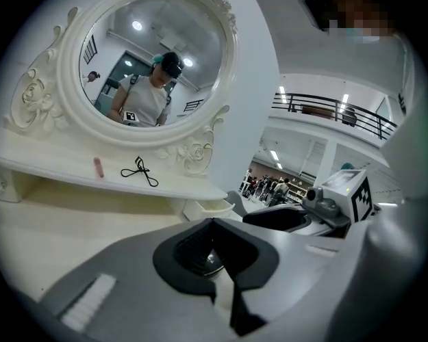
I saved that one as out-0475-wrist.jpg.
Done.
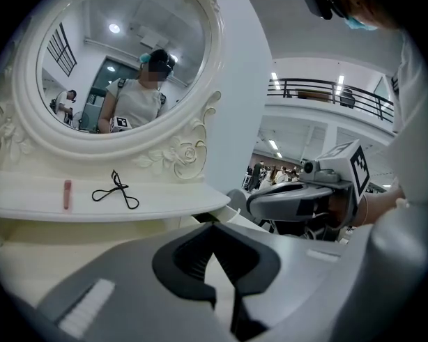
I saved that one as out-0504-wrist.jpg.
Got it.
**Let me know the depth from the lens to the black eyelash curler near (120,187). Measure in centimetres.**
16.1

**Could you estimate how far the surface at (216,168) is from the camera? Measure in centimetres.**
47.8

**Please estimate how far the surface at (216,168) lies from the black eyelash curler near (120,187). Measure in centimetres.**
37.2

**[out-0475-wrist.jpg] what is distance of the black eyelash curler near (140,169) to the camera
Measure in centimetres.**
22.4

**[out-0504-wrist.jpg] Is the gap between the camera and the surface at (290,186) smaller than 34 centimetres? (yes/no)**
yes

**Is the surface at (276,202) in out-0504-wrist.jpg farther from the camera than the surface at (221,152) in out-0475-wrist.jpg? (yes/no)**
no

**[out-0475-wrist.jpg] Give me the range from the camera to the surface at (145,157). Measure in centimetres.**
26.0

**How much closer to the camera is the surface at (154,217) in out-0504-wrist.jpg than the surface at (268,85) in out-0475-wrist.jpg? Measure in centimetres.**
45.8

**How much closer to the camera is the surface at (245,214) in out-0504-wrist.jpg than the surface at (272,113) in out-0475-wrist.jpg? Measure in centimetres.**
187.0

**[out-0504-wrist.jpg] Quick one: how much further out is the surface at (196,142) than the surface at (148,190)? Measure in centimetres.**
10.1

